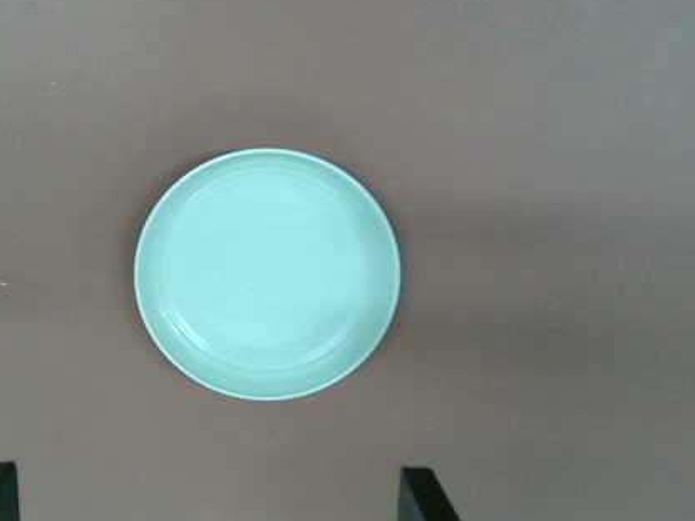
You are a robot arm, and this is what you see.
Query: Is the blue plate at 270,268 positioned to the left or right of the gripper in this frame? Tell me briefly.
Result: Looks like right.
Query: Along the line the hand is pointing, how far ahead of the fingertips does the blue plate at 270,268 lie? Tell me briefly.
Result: Around 34.0 centimeters forward.
